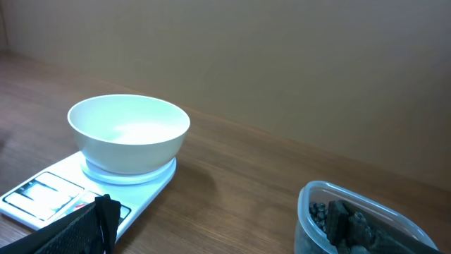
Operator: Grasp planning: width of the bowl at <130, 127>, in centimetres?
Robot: 13.4 cm
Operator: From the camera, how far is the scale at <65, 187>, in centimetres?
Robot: 29.5 cm
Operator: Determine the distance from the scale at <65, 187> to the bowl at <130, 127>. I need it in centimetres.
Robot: 14.0 cm
